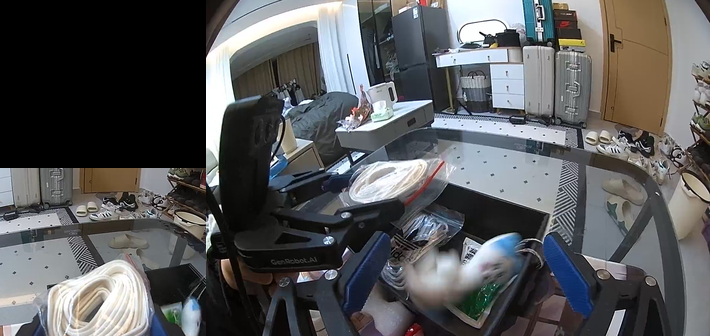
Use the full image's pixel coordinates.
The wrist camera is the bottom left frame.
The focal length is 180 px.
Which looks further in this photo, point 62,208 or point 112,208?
point 62,208

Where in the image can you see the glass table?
(1,271)

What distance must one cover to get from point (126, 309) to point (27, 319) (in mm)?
164

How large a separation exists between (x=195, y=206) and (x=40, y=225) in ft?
4.654

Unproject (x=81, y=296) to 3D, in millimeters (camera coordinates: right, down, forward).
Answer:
(-14, 29, 111)

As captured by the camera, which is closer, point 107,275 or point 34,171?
point 107,275

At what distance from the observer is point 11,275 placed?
0.943 feet

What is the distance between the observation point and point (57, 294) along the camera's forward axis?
0.368 ft

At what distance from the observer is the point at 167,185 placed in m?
2.061

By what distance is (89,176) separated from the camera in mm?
2287

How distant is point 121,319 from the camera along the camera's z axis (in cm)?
10.3

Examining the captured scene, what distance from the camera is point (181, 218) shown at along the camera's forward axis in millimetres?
1022

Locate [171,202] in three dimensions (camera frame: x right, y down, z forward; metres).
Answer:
(0.717, -0.525, 1.706)

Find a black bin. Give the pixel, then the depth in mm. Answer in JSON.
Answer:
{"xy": [174, 279], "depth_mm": 211}

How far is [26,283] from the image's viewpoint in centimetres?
27.5

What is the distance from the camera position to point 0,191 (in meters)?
1.553

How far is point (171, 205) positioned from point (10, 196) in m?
1.695

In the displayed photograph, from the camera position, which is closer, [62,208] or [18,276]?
[18,276]

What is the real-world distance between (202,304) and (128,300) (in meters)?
0.129
